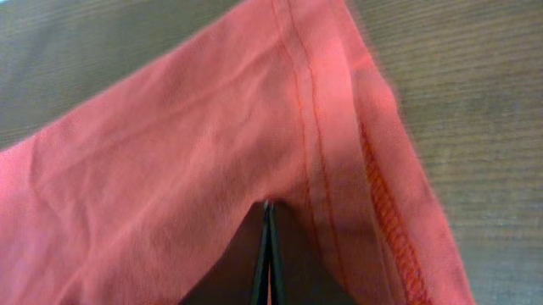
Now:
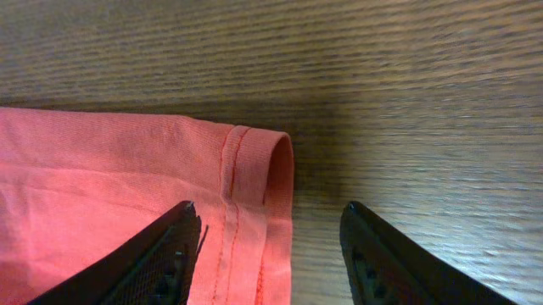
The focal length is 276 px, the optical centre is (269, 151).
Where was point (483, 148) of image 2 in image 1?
out of view
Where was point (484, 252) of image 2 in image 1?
out of view
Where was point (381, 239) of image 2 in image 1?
on the gripper
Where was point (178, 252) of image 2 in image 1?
on the gripper
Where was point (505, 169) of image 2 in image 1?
out of view
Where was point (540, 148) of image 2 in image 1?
out of view
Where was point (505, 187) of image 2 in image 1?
out of view
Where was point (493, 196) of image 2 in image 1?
out of view
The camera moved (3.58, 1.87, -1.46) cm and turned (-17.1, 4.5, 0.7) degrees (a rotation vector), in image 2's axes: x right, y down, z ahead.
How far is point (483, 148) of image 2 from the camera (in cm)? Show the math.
In image 1: out of view, so can't triangulate
Depth ≈ 9.1 cm
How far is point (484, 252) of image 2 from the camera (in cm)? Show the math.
In image 1: out of view, so can't triangulate
Depth ≈ 9.5 cm
